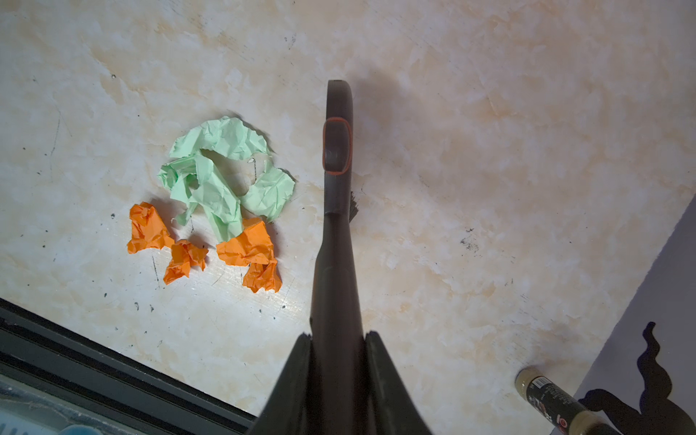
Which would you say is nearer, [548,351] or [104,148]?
[104,148]

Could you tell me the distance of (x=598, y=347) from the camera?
339 millimetres

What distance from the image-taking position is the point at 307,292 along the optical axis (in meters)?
0.277

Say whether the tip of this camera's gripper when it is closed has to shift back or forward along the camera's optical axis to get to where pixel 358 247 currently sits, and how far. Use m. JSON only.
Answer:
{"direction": "forward", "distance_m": 0.185}

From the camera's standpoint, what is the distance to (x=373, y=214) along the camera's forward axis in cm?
27.8

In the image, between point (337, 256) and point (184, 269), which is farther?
point (184, 269)

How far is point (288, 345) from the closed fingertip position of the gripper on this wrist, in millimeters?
217

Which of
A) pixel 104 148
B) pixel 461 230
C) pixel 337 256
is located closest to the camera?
pixel 337 256

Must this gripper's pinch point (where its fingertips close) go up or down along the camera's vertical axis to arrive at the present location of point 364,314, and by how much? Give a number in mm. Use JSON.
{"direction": "down", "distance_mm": 69}

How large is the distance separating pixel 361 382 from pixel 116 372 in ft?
1.066

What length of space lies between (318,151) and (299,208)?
61 millimetres

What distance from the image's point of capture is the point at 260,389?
28.0cm

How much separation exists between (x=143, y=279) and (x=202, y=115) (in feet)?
0.559

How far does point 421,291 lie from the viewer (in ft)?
0.968

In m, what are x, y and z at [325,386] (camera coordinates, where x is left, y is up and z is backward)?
(0.003, -0.049, -0.070)

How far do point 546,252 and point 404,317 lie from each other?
20.3cm

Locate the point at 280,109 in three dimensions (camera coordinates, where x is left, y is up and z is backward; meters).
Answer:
(0.060, 0.095, -0.255)

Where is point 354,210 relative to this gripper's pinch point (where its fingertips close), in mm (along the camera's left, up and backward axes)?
(-19, 46, -180)

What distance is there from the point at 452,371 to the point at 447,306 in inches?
3.26

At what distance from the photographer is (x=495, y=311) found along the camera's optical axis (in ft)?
1.023

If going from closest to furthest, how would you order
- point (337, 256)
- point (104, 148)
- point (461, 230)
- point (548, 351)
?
point (337, 256), point (104, 148), point (461, 230), point (548, 351)

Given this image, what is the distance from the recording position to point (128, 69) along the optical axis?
23.2cm

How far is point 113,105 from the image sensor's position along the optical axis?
233 millimetres

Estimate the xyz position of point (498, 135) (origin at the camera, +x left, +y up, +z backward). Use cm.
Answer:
(-19.2, 8.0, -29.0)

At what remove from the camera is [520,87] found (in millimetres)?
289

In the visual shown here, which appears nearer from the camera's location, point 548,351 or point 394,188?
point 394,188

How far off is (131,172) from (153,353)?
18.0 cm
